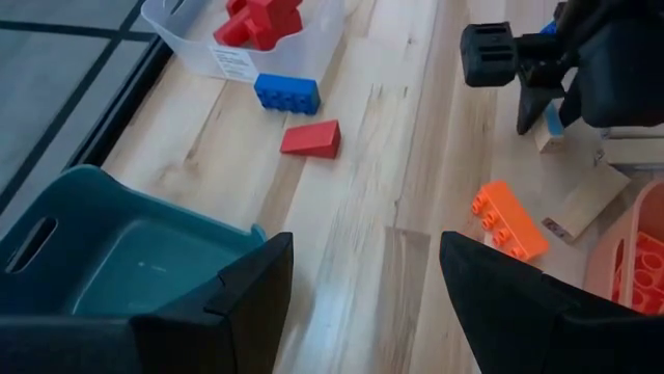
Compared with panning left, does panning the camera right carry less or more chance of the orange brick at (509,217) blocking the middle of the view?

more

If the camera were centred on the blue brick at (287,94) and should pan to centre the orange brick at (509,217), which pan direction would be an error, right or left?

left

